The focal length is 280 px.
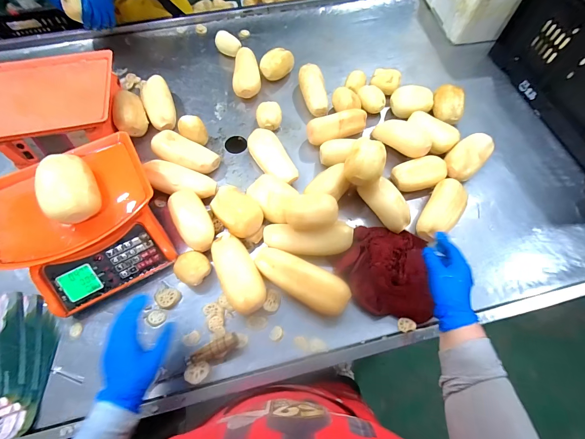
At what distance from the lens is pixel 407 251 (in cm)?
59.2

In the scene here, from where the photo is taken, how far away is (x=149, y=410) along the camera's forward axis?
45.8 cm

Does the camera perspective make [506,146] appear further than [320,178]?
Yes

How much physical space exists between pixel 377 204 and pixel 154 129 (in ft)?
2.012

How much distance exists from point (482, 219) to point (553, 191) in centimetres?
21.1

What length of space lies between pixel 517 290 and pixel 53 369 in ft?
2.983

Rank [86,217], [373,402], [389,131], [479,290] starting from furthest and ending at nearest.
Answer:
[373,402] > [389,131] > [479,290] > [86,217]

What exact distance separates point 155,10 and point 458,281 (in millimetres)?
1130

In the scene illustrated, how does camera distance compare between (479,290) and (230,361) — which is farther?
(479,290)

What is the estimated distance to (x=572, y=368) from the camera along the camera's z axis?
4.054ft

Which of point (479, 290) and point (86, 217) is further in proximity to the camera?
point (479, 290)

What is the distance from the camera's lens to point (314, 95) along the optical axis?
0.760 metres

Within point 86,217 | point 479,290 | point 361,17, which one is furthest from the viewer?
point 361,17

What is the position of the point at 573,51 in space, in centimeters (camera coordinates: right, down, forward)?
(68.4, -40.9, 67.7)

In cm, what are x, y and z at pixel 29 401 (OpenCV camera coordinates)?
(-45.6, 31.6, 48.4)

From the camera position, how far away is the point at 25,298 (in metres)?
0.548

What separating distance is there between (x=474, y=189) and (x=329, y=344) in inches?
19.85

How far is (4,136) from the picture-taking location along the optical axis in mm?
627

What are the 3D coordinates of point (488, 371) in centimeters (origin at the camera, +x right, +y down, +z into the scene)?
(25.6, 19.8, 36.4)

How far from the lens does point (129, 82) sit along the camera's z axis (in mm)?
824

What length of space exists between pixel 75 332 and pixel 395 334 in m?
0.612

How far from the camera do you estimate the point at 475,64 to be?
87.3 centimetres

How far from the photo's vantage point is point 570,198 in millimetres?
665
